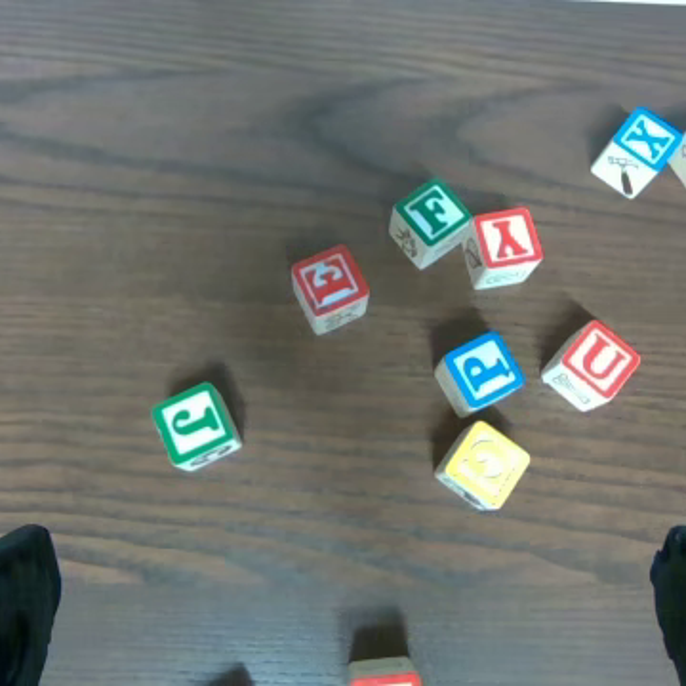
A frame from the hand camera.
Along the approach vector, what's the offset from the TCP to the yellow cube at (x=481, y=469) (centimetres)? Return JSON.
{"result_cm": 15.8}
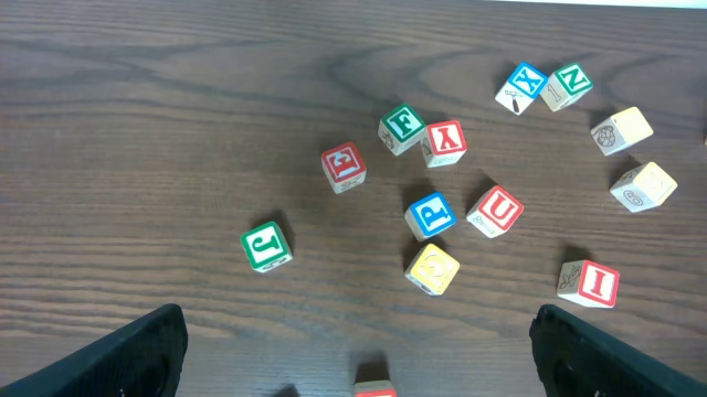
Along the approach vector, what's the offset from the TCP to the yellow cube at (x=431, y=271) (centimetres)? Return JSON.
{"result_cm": 15.8}
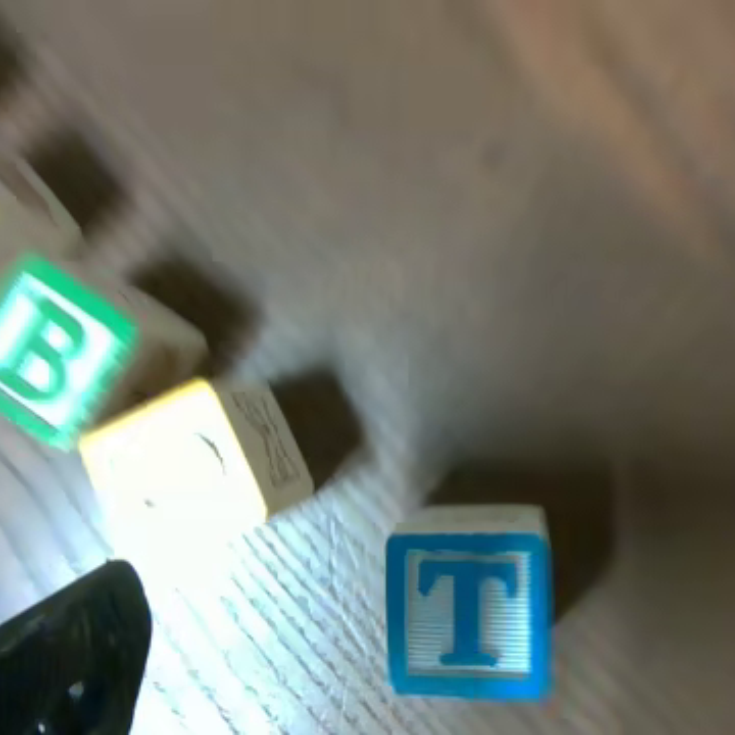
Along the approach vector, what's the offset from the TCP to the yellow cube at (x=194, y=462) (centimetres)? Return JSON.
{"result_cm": 3.5}
